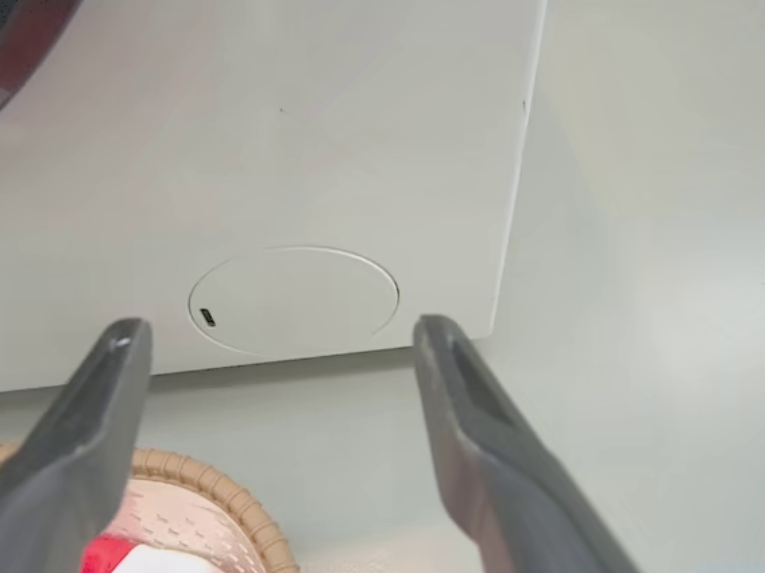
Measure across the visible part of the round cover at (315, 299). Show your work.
Real span ≈ 12.1 cm
Edges: (189, 306), (398, 295)
Span in the image = √((398 − 189)² + (306 − 295)²) = 209 px
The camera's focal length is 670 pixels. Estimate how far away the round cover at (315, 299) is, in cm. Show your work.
Depth = focal length × real span / span in the image = 670 × 12.1 / 209 = 38.8 cm
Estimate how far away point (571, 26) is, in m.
0.649
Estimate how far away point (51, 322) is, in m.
0.386
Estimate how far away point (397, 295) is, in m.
0.391
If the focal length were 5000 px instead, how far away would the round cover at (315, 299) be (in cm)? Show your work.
Depth = focal length × real span / span in the image = 5000 × 12.1 / 209 = 289.5 cm
